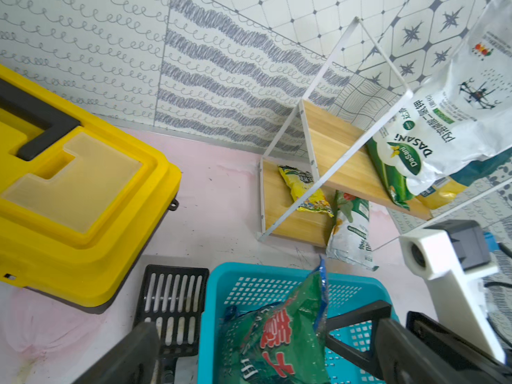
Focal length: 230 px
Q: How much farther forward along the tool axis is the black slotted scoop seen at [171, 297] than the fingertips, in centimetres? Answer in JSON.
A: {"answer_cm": 19.8}
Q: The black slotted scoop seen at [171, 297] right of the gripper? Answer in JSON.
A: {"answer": false}
